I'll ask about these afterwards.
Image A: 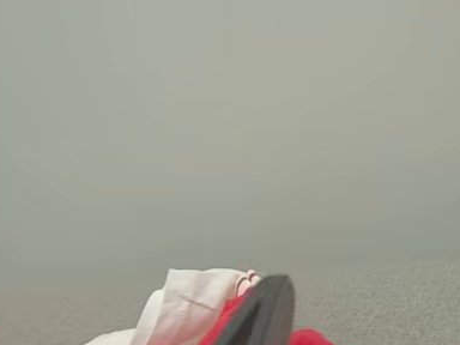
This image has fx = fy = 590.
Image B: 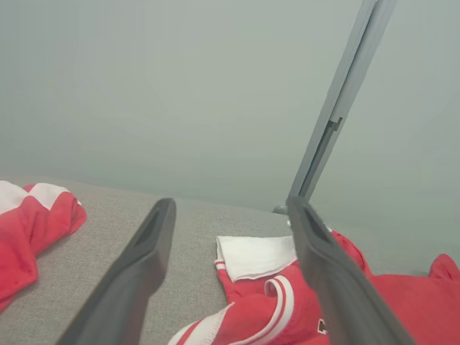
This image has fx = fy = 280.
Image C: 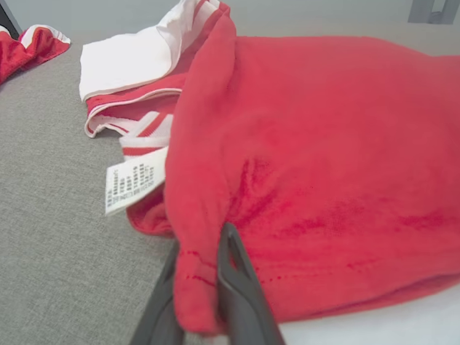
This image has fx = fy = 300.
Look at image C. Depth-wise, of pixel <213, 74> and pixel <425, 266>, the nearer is pixel <425, 266>.
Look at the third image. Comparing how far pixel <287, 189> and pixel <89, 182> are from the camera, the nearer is pixel <287, 189>.
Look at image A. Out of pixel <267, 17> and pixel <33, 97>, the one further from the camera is pixel <33, 97>.
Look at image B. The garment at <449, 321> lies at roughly 11 in from the camera.
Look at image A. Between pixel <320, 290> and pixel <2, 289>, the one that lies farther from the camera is pixel <2, 289>.
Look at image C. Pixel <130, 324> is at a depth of 5 in.
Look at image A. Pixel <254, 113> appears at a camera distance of 29 in.
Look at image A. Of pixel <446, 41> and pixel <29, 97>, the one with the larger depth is pixel <29, 97>.
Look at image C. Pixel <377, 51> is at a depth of 8 in.
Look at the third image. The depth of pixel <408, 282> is 5 in.
